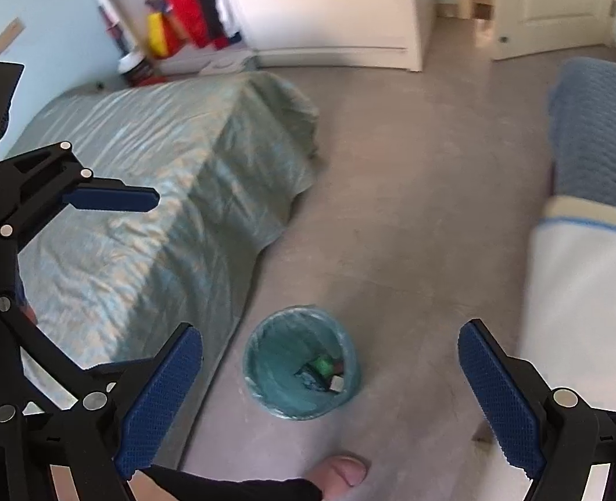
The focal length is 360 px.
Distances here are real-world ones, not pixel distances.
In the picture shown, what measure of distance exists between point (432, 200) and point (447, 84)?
594mm

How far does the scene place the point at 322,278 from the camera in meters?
1.057

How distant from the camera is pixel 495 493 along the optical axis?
149mm

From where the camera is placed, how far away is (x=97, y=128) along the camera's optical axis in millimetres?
1028

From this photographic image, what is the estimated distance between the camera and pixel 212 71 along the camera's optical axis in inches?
62.36

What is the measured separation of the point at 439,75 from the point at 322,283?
3.353 feet

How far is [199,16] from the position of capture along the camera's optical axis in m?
1.553

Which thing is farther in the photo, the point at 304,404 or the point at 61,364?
the point at 304,404

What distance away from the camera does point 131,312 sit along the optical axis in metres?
0.684

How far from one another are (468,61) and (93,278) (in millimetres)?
1623

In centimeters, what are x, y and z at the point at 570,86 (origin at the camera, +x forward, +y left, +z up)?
(64.5, -65.7, 40.8)

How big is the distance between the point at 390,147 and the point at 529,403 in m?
1.229

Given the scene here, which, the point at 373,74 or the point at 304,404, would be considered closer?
the point at 304,404

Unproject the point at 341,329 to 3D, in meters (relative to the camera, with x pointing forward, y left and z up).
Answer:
(0.704, -0.066, -0.160)

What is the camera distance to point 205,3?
1450 millimetres

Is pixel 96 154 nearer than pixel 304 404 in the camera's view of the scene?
No

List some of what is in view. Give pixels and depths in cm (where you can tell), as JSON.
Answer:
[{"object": "shiny green cover", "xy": [163, 214]}, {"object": "teal liner", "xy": [264, 365], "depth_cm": 78.2}]

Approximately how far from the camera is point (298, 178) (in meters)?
1.109
